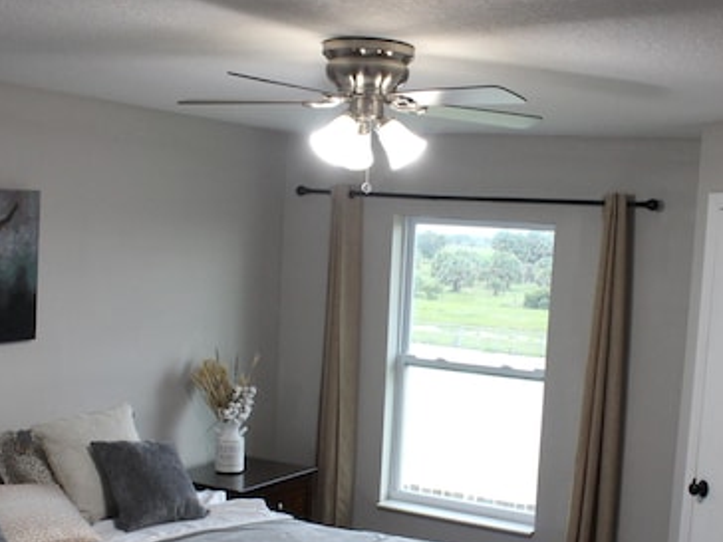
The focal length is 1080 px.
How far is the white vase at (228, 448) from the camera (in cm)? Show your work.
Opposite edges: (231, 421), (228, 474)
Actual size ≈ 26.3 cm
Apparent size = sqrt((231 - 228)^2 + (474 - 421)^2) = 53 px
Depth = focal length * actual size / apparent size = 1080 * 26.3 / 53 = 535.9 cm
